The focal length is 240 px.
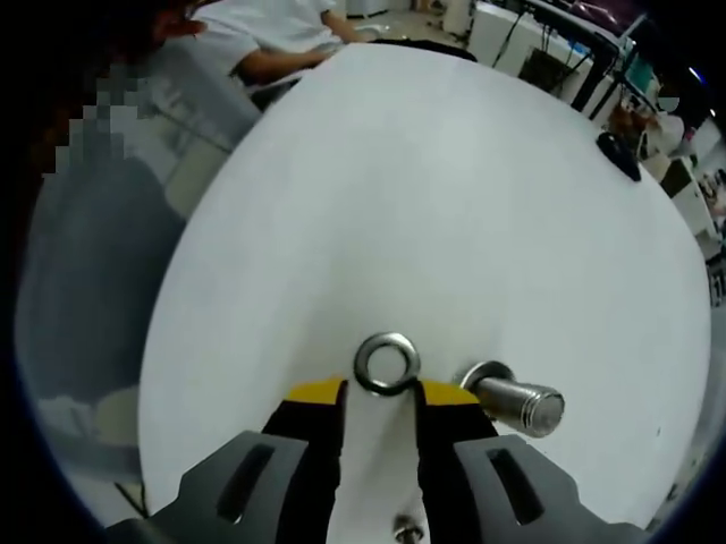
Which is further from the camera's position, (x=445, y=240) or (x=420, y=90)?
(x=420, y=90)

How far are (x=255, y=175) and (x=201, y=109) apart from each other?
0.119 m

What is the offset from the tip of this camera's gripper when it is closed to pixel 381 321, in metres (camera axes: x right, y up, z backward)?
(0.001, 0.037, -0.005)

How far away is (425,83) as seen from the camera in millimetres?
202

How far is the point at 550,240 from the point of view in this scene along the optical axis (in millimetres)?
142

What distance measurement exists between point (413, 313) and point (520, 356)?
0.073 metres

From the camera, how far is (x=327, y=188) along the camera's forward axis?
157 millimetres

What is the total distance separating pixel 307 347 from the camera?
0.127m

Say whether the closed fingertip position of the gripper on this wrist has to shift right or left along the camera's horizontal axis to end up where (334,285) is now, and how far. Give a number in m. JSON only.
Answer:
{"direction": "left", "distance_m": 0.026}

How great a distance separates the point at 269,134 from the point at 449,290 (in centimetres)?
20.5

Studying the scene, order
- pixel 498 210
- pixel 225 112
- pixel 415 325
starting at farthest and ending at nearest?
1. pixel 225 112
2. pixel 498 210
3. pixel 415 325

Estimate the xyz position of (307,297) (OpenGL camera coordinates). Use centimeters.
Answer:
(-3.7, -1.2, -13.5)

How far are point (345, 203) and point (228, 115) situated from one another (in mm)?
181

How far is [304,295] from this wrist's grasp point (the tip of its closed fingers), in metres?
0.067

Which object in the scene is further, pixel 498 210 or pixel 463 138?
pixel 463 138

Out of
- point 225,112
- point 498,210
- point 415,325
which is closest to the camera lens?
point 415,325

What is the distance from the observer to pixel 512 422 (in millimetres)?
65

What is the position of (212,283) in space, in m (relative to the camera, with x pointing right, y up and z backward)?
(-0.110, -0.005, -0.140)

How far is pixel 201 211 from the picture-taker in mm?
159

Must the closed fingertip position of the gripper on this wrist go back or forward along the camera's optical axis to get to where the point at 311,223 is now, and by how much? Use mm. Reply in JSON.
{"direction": "forward", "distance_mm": 24}

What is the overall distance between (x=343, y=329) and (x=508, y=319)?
0.324 feet

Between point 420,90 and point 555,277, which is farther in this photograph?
point 420,90

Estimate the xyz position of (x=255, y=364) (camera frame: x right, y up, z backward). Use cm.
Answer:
(-6.9, -5.2, -12.4)

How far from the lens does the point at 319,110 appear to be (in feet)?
0.617

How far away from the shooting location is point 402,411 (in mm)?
115

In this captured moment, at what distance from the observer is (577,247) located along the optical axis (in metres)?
0.140

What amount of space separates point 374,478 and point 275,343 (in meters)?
0.100
